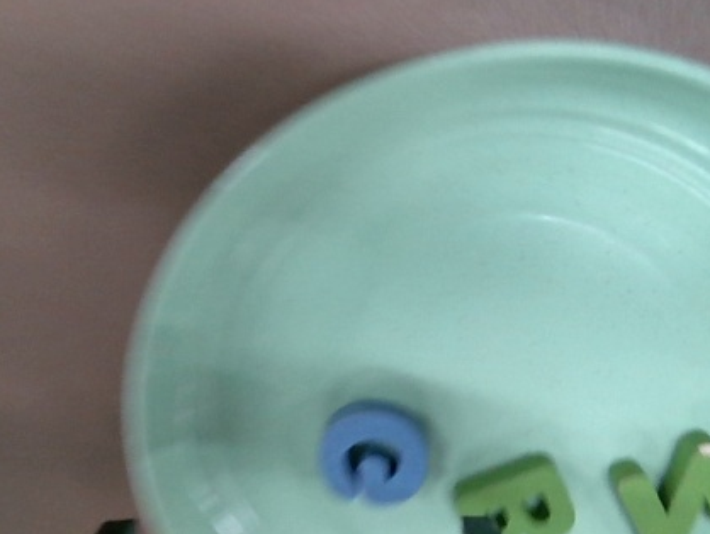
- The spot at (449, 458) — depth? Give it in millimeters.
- 186 millimeters
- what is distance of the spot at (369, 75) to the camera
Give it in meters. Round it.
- 0.17 meters
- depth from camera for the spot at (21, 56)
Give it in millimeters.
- 173 millimeters
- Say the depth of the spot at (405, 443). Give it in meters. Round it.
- 0.18 meters
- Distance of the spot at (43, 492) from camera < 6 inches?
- No
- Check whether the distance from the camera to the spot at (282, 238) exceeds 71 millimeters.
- Yes
